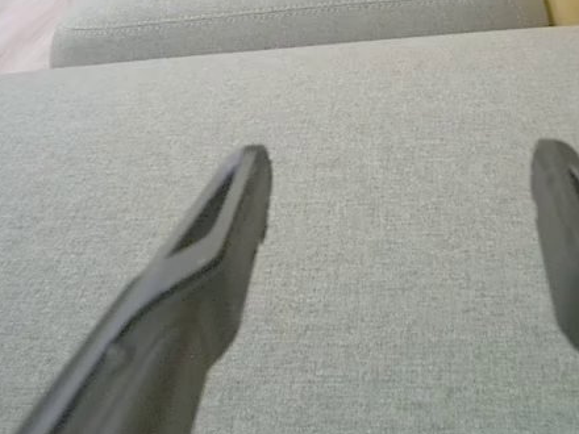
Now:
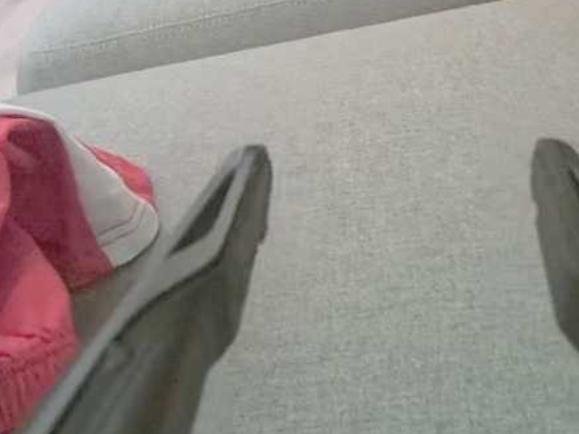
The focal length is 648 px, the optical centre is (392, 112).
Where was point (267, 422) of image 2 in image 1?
[298, 375]
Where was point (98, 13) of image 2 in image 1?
out of view
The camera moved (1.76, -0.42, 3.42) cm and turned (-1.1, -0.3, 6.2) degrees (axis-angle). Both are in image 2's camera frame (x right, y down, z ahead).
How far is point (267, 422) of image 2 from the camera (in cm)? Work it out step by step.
In image 1: (298, 375)
Lens distortion: small
Without the rotation = (298, 375) rotated by (1.1, 0.3, -6.2) degrees = (330, 369)
Disparity in x = 330 - 267 = 63 px
Pixels from centre = 330 - 392 = -62 px
Depth = (focal length * move right - pixels from centre * move ahead) / disparity = (648 * 1.76 - (-62) * 3.42) / 63 = (1140.48 - (-212.04)) / 63 = 1352.52 / 63 = 21.5 cm
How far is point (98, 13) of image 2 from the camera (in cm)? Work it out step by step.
In image 1: out of view, so can't triangulate
Depth by eye: about 68.5 cm
